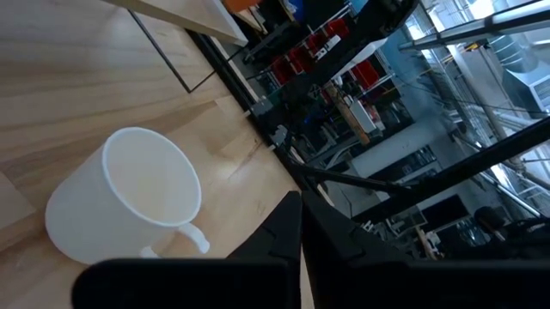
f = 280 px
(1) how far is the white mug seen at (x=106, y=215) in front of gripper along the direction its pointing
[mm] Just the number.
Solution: 60
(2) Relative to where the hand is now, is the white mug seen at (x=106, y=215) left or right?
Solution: left
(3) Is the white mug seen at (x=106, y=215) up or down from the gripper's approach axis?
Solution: down
